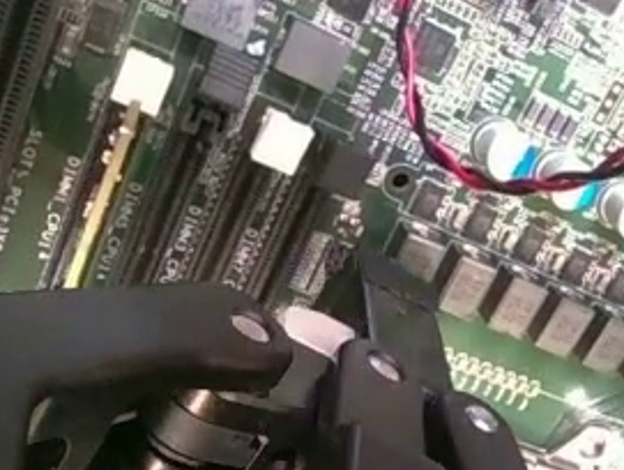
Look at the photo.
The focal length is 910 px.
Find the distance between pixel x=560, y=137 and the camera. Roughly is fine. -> 15 cm
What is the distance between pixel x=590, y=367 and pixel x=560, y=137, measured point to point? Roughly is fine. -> 5 cm
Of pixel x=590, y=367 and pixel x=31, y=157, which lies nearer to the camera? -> pixel x=31, y=157
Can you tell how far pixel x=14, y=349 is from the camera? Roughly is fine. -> 8 cm
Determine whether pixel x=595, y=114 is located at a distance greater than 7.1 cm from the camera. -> yes
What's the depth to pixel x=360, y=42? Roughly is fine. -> 14 cm
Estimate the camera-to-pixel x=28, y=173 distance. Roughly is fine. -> 15 cm
